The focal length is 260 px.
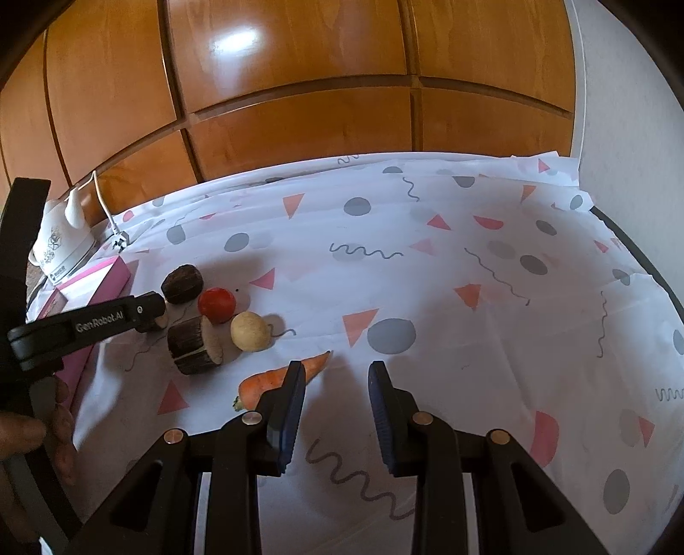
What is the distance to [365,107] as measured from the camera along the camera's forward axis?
0.33m

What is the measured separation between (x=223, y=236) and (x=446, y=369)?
10.70 inches

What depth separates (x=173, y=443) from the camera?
61 millimetres

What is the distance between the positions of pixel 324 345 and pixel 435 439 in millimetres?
109

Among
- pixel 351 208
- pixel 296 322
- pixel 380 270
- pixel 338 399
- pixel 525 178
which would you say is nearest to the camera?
pixel 338 399

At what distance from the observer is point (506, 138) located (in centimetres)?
34.2

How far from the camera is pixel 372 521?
0.09 metres

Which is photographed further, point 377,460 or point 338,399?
point 338,399

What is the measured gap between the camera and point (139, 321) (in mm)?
116

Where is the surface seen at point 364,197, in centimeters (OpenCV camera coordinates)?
(3.2, -11.4, 28.0)

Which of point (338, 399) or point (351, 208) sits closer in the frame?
point (338, 399)

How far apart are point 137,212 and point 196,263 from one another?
0.931 feet

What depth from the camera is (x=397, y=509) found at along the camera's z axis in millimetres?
88

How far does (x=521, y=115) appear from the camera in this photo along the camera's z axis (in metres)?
0.30

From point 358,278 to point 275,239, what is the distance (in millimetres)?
108

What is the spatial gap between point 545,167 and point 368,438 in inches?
18.71

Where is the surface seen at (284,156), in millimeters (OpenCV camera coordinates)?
(-84, -235, 385)

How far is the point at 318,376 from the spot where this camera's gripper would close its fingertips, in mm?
25

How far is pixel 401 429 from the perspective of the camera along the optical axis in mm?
71

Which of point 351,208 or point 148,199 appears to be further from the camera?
point 148,199

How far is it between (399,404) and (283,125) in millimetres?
424

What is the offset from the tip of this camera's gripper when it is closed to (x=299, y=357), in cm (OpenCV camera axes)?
(-2.4, 0.1, 3.2)

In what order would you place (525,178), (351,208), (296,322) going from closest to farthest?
(296,322) < (351,208) < (525,178)

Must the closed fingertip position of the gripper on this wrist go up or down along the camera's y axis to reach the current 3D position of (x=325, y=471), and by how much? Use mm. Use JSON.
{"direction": "down", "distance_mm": 48}

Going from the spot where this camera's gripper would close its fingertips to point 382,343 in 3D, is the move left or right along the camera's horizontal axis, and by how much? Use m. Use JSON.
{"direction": "right", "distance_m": 0.028}

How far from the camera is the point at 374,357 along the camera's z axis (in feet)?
0.51

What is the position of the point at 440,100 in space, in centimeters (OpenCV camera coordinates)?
(16.9, -32.2, 31.3)
